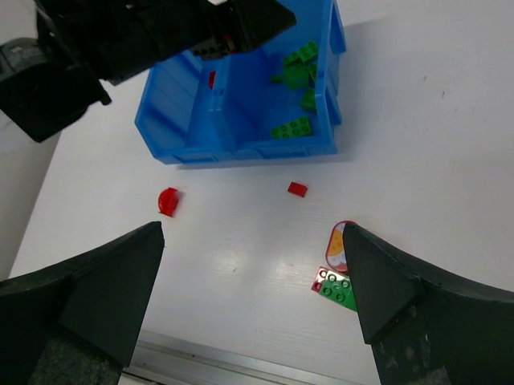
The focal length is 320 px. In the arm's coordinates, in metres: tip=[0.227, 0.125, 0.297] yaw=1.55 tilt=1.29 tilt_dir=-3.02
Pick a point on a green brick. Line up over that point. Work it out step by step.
Green brick: pixel (336, 289)
Where the gripper would land: (359, 284)
Error right in the image: about -0.021 m
Error up in the image: about -0.007 m
Image right, in the arm's axes = (cos(yaw), sin(yaw)) = (cos(1.55), sin(1.55)) = (0.021, 1.000)
Image up, in the arm's axes = (-sin(yaw), cos(yaw)) = (-1.000, 0.021)
Move = error right * image right + error up * image up = -0.021 * (0.021, 1.000) + (-0.007) * (-1.000, 0.021) = (0.007, -0.021) m
Goal = tip + move = (0.227, 0.125) + (0.007, -0.021) = (0.234, 0.104) m
Distance to move = sqrt(0.007^2 + (-0.021)^2) = 0.022 m
Lined up to begin with (within 0.02 m)? 0.022 >= 0.02, so no
